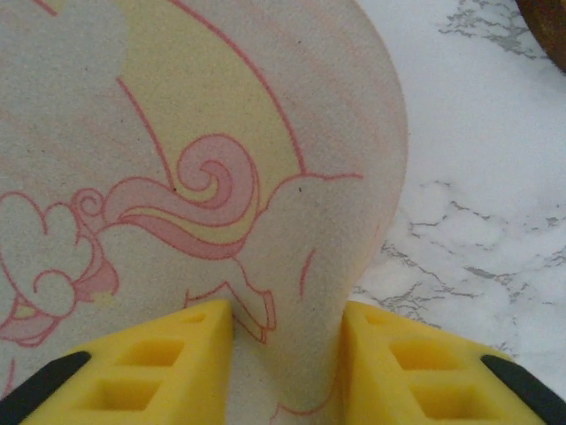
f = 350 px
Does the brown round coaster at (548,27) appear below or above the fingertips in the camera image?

above

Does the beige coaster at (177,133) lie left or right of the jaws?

left

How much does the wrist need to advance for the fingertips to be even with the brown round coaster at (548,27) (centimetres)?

4.9 cm

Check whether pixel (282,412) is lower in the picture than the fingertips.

yes

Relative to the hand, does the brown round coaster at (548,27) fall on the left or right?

right

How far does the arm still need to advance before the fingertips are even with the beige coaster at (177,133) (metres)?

0.011 m

